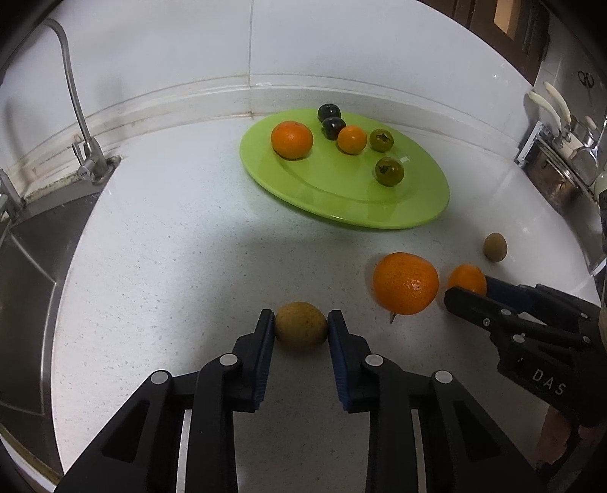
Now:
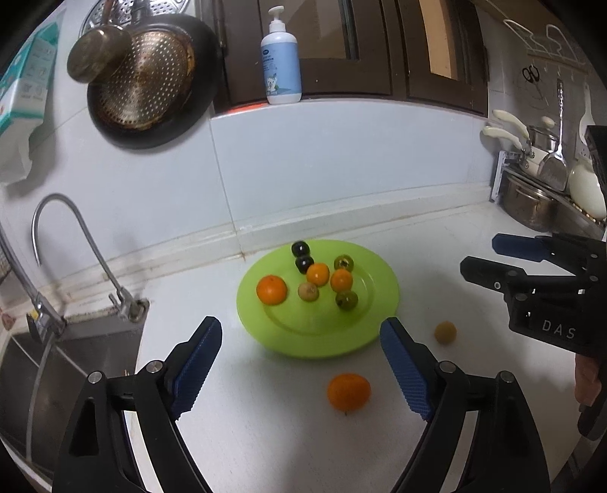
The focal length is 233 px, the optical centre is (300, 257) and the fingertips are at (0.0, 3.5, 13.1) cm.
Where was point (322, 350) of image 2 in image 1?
[352, 216]
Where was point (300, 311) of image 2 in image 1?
[327, 170]
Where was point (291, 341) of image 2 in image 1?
[313, 197]
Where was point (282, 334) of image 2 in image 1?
[301, 187]
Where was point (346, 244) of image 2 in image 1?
[383, 125]
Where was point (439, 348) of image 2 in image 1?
[485, 264]
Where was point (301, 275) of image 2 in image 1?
[327, 141]
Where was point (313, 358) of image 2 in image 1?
[340, 220]
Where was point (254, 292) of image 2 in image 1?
[266, 141]
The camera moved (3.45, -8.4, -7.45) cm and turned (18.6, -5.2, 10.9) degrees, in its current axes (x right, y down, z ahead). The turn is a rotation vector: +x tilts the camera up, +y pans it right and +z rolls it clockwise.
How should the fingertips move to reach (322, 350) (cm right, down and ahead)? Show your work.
Same point in image 1: (352, 216)
Lens distortion: too large to triangulate
Estimated depth ≈ 23.1 cm
Right of the camera ≈ 2.3 cm
Down from the camera ≈ 9.8 cm
From the fingertips = (right, down, depth) − fingertips = (2.3, 9.8, 23.1) − (0.0, 3.5, 13.1) = (2.3, 6.3, 10.0) cm
Is that point where the fingertips would close? no
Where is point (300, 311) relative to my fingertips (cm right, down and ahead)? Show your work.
Same point in image 1: (327, 170)
Lens distortion: small
With the camera's turn undone = (327, 170) rotated by (-18.6, 5.2, -10.9) degrees = (337, 243)
Parallax in y = 243 − 311 = -68 px
Pixels from centre = 243 − 257 = -14 px
Depth = (focal length × move down − pixels from centre × move ahead) ÷ parallax = (233 × (-8.4) − (-14) × (-7.45)) ÷ (-68) = (-1957.2 − 104.3) ÷ (-68) = -2061.5 ÷ (-68) = 30.3 cm
Right of the camera ≈ 0.0 cm
Down from the camera ≈ 7.2 cm
From the fingertips = (right, down, depth) − fingertips = (0.0, 7.2, 30.3) − (0.0, 3.5, 13.1) = (0.0, 3.7, 17.2) cm
Is that point where the fingertips would close? no
